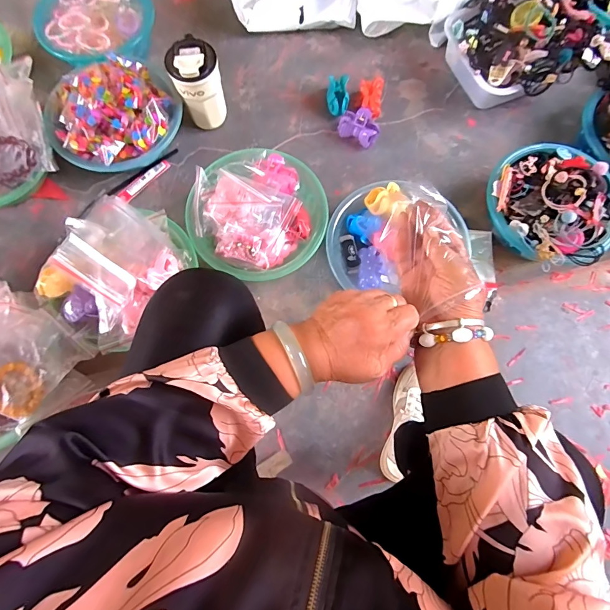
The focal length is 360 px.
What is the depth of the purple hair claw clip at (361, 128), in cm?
70.0
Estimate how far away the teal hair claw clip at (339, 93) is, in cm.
71.7
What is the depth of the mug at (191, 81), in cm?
66.4
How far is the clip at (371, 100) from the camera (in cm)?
72.2
